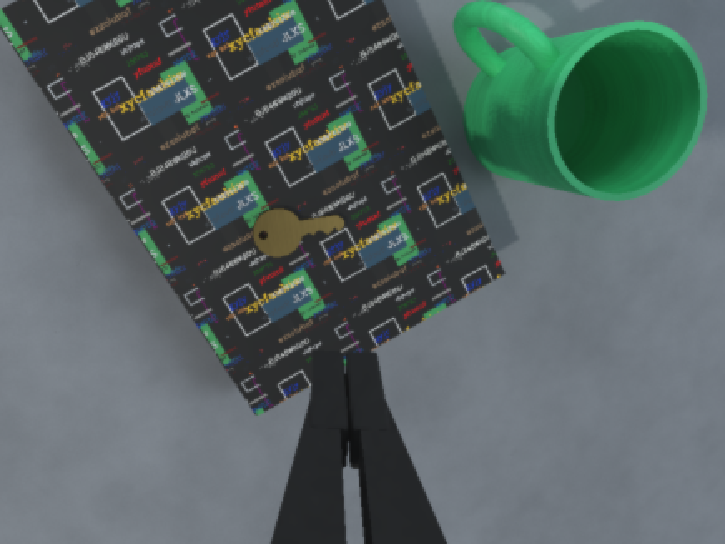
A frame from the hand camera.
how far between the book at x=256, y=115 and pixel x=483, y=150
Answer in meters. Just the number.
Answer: 0.115
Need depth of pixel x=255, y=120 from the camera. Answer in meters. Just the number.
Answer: 0.231
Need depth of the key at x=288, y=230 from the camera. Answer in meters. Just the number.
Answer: 0.245
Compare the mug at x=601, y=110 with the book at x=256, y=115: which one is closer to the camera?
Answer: book
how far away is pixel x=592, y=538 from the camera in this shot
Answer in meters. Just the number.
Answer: 0.391
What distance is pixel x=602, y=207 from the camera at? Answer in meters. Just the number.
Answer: 0.322
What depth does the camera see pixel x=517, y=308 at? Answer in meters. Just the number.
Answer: 0.327
